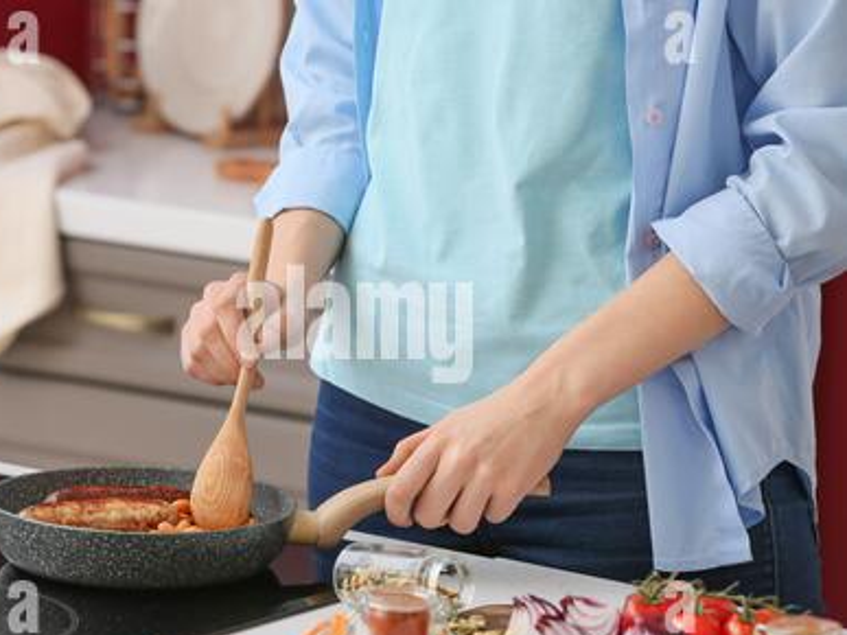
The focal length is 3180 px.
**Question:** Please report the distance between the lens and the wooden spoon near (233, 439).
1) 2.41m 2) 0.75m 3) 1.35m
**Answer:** 1

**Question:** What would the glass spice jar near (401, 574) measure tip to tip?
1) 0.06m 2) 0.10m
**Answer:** 2

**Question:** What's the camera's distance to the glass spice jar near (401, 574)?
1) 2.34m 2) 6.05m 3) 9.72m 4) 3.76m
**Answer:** 1

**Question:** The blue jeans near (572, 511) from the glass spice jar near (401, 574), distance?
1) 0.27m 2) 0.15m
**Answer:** 1

